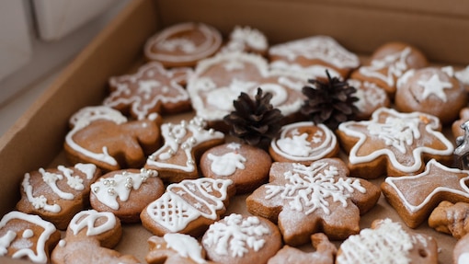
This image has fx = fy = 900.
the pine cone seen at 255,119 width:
0.039 m.
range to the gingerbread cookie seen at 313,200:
0.562 m.
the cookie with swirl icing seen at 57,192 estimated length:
0.057 m.
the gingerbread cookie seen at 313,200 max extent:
0.083 m.
